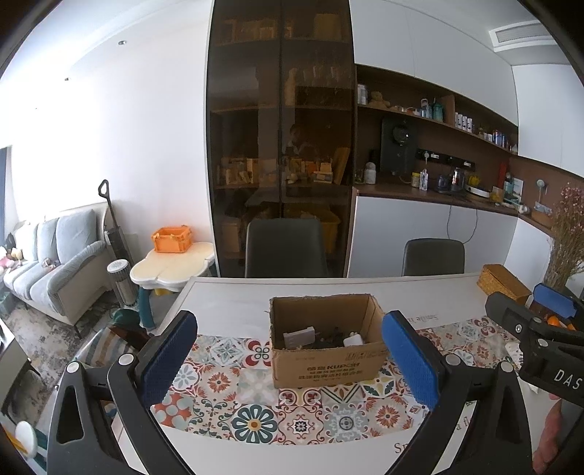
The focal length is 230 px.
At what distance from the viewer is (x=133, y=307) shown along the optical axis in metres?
1.406

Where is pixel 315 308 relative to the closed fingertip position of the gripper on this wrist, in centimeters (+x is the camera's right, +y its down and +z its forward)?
(5.9, 10.3, 37.1)

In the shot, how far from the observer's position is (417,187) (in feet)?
4.534

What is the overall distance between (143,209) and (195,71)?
1243 mm

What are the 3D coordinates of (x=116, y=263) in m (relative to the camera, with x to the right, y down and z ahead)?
(-1.311, 0.112, 1.325)

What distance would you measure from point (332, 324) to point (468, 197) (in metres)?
1.493

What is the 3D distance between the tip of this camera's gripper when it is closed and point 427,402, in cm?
9.3

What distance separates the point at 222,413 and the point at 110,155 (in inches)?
86.78

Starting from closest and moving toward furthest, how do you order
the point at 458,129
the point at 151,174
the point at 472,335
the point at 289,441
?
the point at 289,441, the point at 472,335, the point at 458,129, the point at 151,174

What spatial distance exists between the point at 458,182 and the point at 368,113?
2.695 ft

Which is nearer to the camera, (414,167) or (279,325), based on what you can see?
(279,325)

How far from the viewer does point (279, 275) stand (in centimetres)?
112.0

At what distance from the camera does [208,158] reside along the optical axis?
1.171 metres

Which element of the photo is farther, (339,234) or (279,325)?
(339,234)

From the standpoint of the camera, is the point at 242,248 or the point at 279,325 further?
the point at 242,248

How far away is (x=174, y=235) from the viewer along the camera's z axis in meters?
1.502

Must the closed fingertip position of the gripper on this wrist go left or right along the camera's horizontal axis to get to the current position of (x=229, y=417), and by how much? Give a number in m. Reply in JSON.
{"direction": "left", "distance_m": 0.122}

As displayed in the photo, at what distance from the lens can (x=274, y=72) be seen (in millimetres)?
955

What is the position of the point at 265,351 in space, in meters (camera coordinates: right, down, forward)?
(-0.060, 0.262, 0.529)

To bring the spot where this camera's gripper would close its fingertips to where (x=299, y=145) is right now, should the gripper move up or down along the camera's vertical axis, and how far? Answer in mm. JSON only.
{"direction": "up", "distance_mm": 621}

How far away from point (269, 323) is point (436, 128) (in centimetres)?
180.6

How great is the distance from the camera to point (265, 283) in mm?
813

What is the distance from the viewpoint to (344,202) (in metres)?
1.339

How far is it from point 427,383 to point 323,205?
1.373 metres

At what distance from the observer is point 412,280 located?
2.640 feet

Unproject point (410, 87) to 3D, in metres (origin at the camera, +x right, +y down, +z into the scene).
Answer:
(0.854, -1.135, 1.101)

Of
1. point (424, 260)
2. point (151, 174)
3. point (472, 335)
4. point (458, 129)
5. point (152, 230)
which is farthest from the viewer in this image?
point (152, 230)
